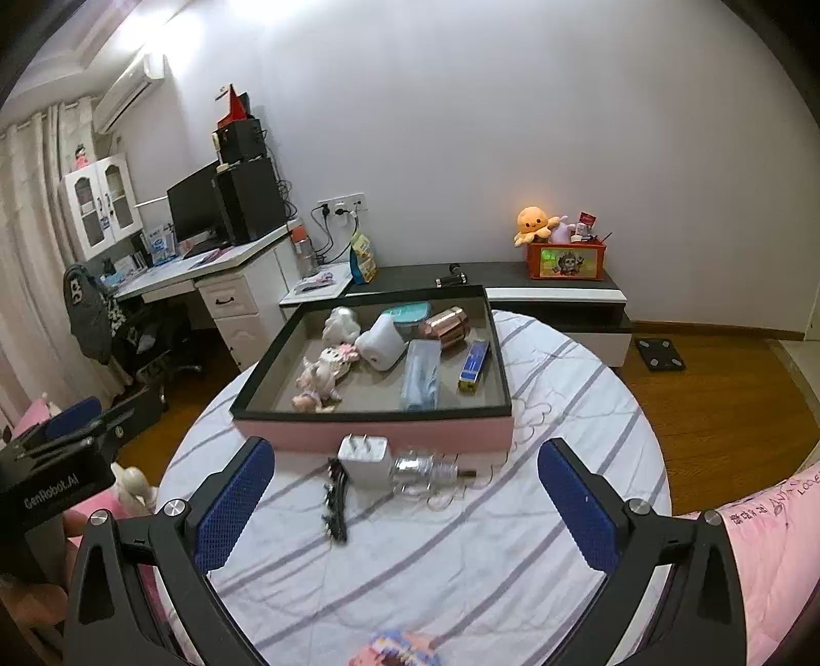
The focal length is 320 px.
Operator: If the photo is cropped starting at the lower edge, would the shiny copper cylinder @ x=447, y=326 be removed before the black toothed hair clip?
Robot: No
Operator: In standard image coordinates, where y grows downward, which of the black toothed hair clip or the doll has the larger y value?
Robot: The black toothed hair clip
